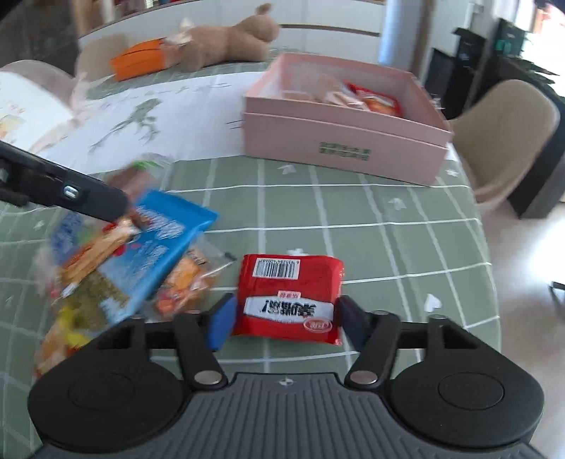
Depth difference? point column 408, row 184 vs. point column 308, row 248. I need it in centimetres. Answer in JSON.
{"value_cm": 4.7}
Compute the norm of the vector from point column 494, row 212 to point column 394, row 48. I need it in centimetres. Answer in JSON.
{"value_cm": 220.7}
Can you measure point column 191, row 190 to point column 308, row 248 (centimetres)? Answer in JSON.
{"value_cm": 12.1}
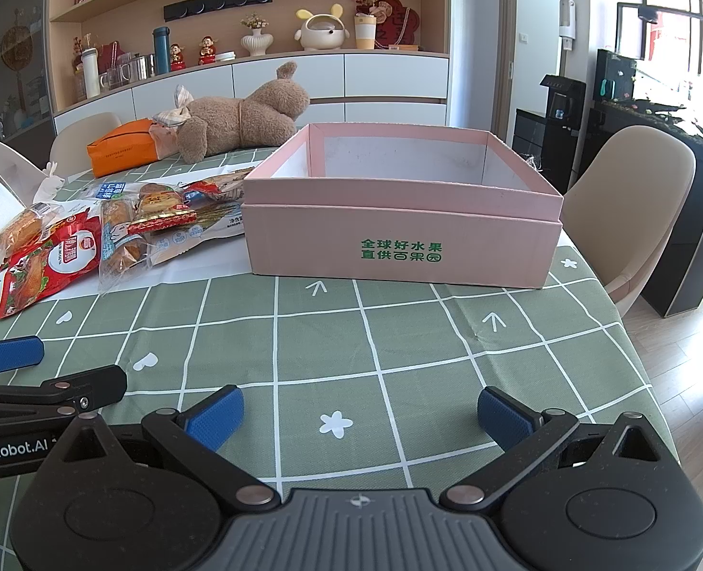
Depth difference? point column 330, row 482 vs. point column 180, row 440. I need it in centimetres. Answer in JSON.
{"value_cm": 5.2}
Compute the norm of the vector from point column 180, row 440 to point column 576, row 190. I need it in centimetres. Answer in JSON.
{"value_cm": 114.9}
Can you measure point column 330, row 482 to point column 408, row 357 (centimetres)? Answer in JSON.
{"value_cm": 7.5}
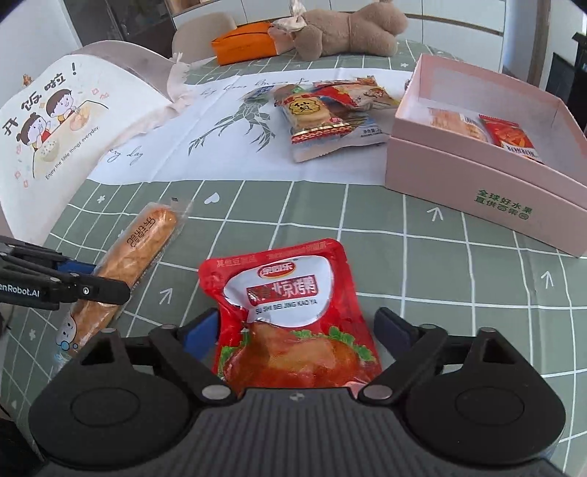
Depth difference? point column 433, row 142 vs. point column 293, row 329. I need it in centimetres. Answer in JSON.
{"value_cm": 3.2}
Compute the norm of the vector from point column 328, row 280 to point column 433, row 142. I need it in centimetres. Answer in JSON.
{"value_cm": 11.6}
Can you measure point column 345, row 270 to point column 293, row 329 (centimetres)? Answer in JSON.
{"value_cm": 4.9}
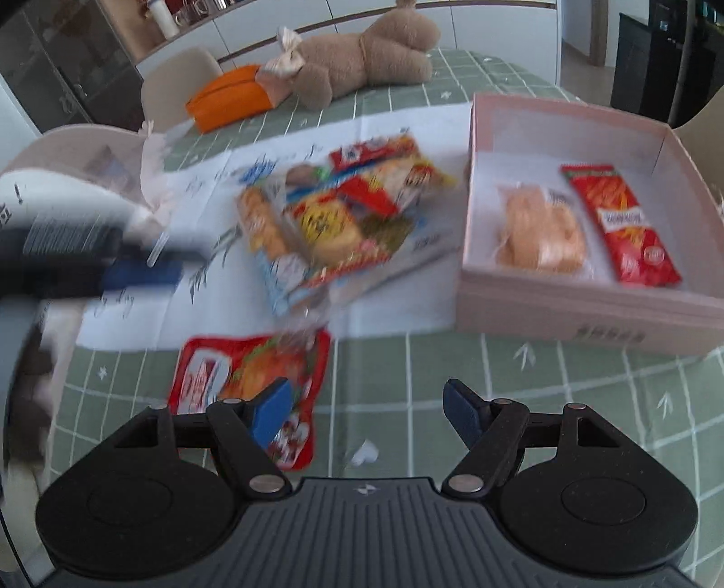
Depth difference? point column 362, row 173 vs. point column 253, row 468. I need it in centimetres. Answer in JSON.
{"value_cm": 19.7}
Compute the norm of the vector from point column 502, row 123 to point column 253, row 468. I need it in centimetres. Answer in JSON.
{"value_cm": 30.8}
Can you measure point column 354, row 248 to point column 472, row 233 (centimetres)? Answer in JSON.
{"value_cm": 9.1}
